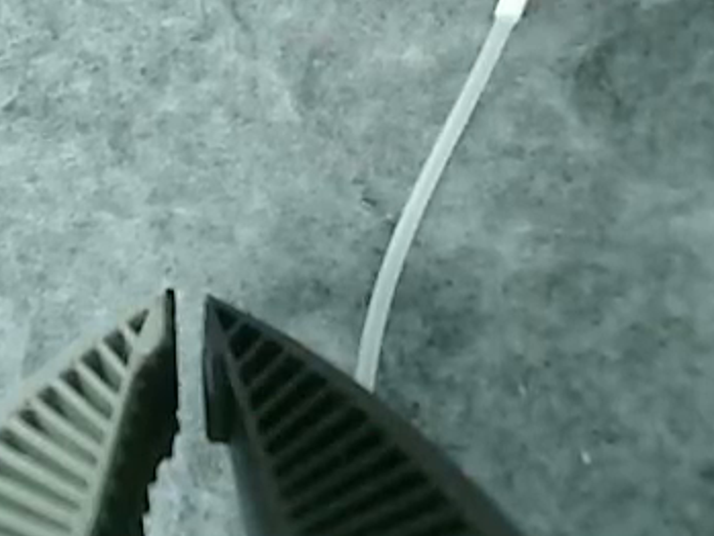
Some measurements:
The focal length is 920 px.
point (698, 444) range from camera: 140 millimeters
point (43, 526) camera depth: 89 millimeters
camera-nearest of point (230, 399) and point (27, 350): point (230, 399)
